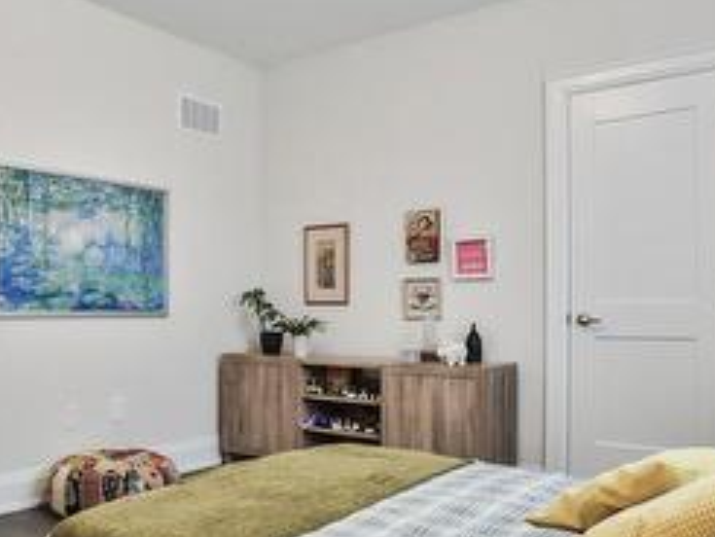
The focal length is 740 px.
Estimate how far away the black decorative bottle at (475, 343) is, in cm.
405.5
